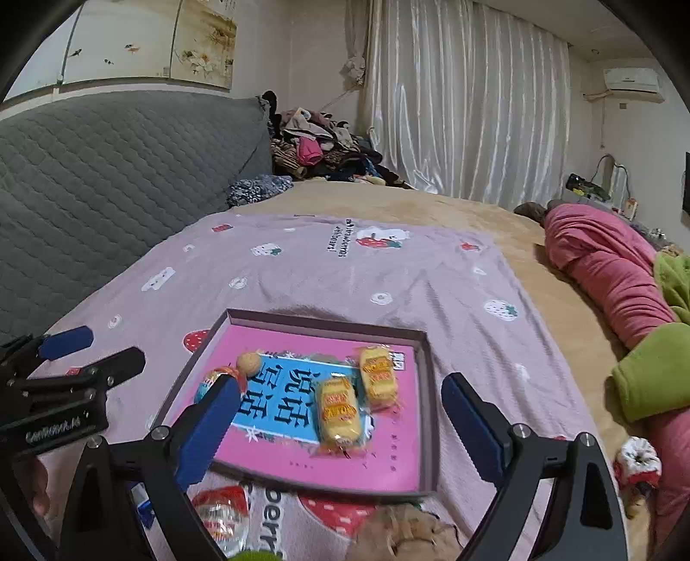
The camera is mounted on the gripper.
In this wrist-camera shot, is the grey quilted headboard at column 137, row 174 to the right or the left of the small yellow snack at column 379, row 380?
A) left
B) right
A)
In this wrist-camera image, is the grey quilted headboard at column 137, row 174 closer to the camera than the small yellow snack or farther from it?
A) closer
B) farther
B)
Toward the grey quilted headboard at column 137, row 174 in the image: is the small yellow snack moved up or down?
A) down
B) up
B)
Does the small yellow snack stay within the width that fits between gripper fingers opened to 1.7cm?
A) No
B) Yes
A)
